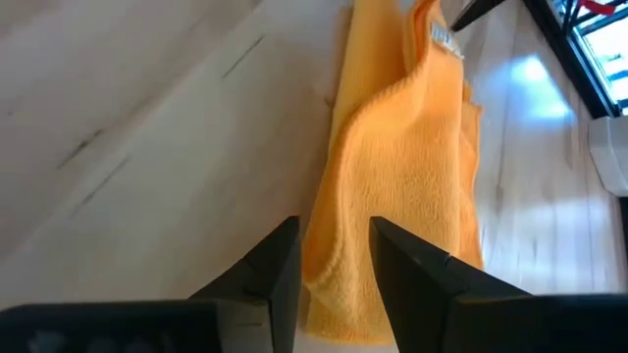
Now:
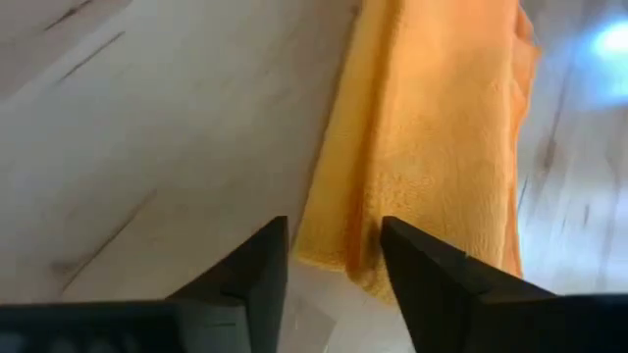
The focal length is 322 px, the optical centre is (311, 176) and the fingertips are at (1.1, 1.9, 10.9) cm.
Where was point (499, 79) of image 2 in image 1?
[444, 136]
